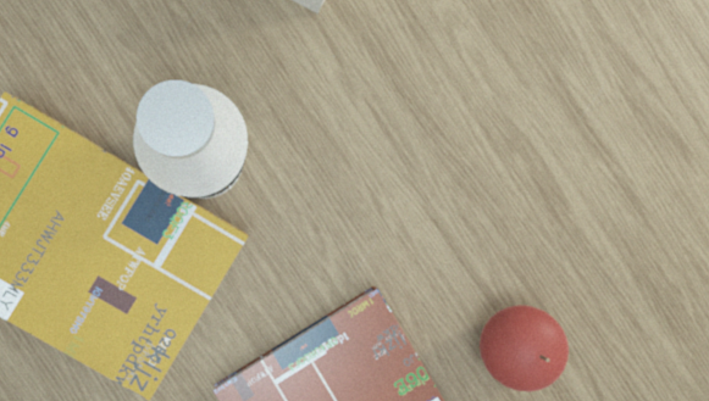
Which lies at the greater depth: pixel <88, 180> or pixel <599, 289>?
Checking pixel <88, 180> against pixel <599, 289>, the farther from the camera turns out to be pixel <599, 289>.
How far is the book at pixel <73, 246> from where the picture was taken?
Seen from the camera, the book at pixel <73, 246> lies at a depth of 44.1 centimetres.
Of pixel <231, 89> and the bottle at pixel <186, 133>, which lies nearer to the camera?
When pixel <231, 89> and the bottle at pixel <186, 133> are compared by distance to the camera, the closer is the bottle at pixel <186, 133>.
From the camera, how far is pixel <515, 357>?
The distance from the camera to pixel <515, 357> is 47.2 centimetres.
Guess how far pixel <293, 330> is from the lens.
Looking through the camera, pixel <293, 330> is about 49.8 centimetres away.
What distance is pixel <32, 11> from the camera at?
Pixel <32, 11> has a depth from the camera of 46.5 centimetres.
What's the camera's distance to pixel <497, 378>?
In camera coordinates, pixel <497, 378> has a depth of 48.9 centimetres.
